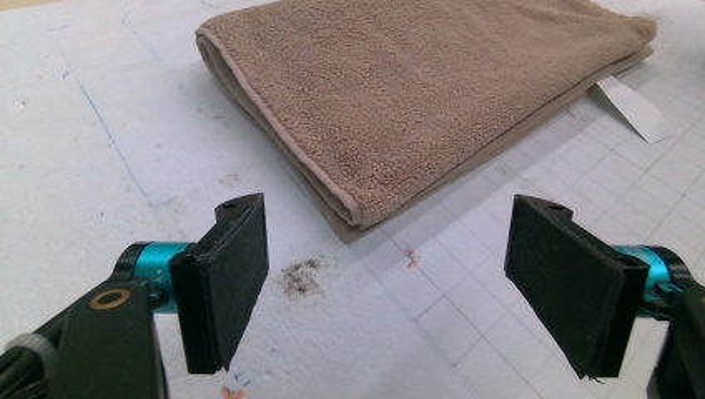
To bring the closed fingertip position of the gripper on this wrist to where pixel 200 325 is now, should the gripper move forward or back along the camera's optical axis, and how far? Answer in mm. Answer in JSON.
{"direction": "back", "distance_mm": 45}

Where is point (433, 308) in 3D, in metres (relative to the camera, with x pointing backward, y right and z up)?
(-0.164, 0.037, -0.050)

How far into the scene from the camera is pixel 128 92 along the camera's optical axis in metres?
0.238

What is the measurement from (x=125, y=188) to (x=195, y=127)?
5.6 centimetres

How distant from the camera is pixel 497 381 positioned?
14.7 cm

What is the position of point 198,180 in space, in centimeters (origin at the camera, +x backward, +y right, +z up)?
(-19.7, -8.4, 1.1)

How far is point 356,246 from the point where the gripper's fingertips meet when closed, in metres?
0.070

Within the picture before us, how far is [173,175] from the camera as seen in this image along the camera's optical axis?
0.648ft

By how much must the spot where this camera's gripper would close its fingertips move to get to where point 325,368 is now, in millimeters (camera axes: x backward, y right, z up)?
(-31, -21, -60)

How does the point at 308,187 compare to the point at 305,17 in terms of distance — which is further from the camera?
the point at 305,17

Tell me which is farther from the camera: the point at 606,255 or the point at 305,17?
the point at 305,17

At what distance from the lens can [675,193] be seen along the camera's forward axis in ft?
0.749

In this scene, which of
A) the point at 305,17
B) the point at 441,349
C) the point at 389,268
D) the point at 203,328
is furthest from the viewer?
the point at 305,17

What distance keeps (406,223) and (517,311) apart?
0.067 meters

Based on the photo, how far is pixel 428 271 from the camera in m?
0.176

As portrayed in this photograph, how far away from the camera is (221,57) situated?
227 mm

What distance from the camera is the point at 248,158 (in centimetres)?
21.1

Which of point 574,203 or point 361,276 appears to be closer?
point 361,276

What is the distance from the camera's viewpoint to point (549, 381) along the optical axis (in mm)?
149

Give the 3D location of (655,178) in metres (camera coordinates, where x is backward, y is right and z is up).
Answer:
(-0.235, 0.199, 0.014)

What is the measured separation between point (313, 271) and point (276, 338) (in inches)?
1.34

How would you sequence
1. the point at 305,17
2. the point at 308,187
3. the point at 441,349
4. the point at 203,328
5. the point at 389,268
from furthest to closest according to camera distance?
the point at 305,17 > the point at 308,187 > the point at 389,268 > the point at 441,349 > the point at 203,328

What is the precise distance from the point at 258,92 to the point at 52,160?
0.389ft

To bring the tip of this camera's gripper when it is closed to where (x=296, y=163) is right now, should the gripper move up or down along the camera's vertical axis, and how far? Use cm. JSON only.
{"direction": "up", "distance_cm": 2.7}

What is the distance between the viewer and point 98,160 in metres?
0.199

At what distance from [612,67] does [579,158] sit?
11.7 cm

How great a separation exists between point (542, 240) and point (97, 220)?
7.60 inches
